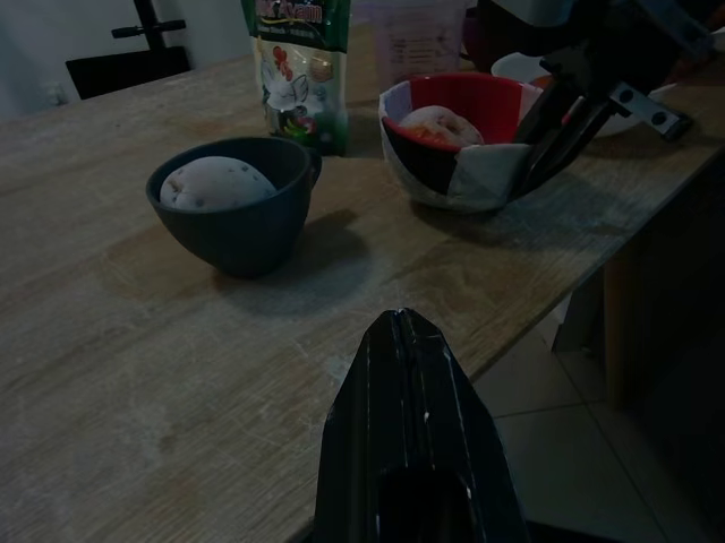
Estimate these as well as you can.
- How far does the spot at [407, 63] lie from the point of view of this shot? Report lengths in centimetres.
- 48.1 centimetres
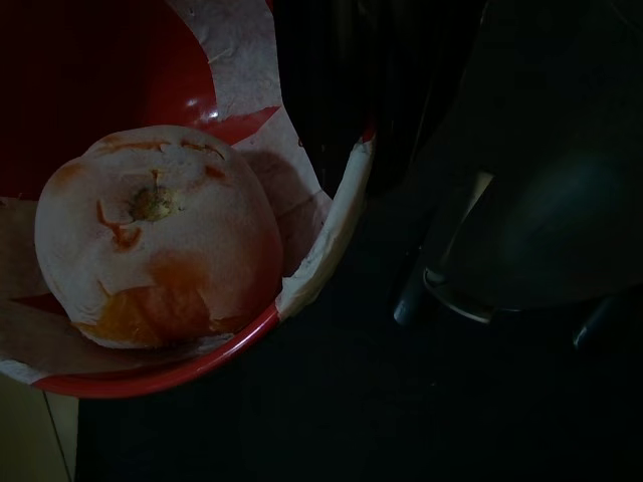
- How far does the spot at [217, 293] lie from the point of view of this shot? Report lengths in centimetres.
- 10.8 centimetres
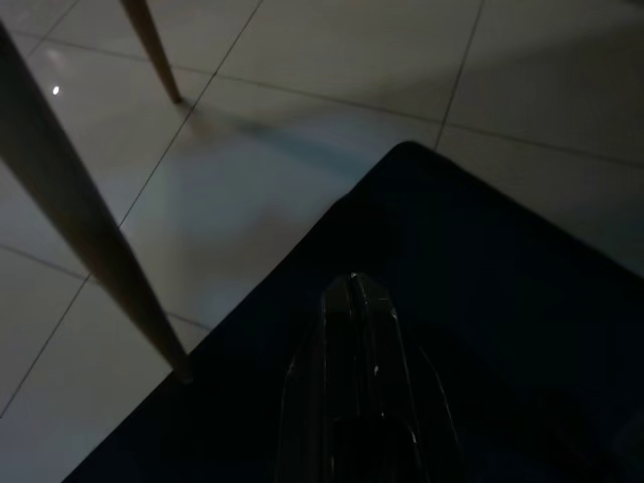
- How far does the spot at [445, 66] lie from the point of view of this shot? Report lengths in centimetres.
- 99.0 centimetres
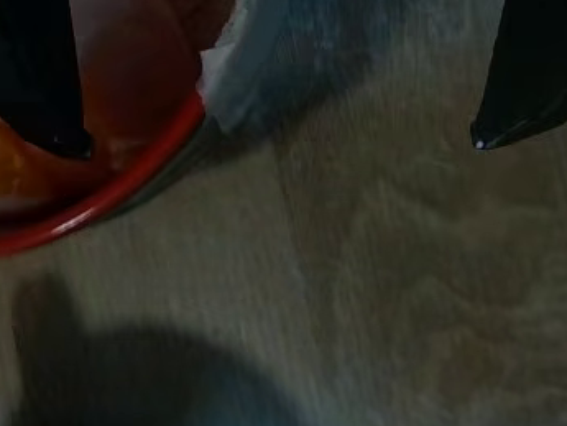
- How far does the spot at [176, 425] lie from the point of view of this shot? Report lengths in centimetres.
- 18.9 centimetres
